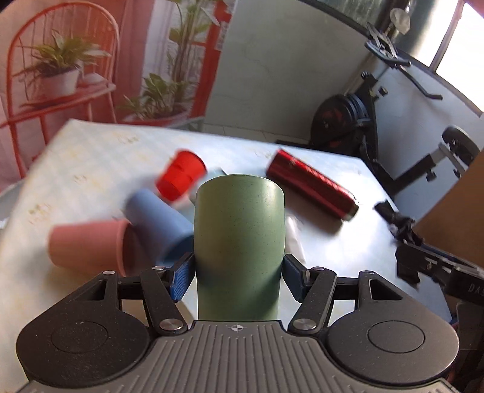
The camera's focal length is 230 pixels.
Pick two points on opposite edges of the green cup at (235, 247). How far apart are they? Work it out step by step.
True size ≈ 5.5 cm
Edge pixels: (194, 247), (284, 247)
Size in the image = 284 - 194 = 90 px
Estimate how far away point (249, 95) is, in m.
1.328
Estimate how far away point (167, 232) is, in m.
0.236
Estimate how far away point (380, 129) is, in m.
1.179
